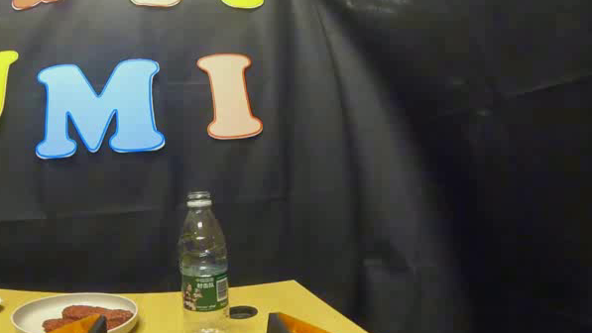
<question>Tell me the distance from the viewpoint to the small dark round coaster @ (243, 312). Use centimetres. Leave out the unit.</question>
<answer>49.8</answer>
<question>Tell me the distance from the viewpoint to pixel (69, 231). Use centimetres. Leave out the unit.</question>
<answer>58.6</answer>
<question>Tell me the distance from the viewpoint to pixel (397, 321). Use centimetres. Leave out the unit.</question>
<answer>79.1</answer>
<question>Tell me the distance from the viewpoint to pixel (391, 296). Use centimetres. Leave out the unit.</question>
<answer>81.1</answer>
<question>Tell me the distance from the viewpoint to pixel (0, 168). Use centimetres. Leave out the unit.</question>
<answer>52.7</answer>
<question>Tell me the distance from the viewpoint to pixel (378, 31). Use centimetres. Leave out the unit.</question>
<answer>85.7</answer>
